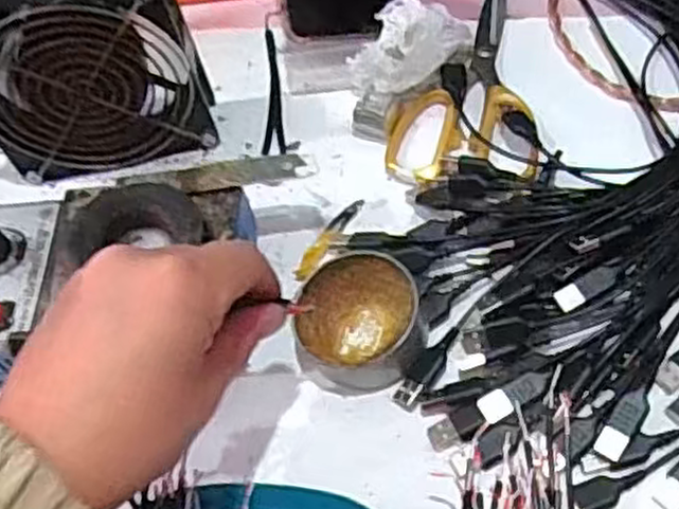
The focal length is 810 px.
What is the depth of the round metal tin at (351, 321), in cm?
40.9
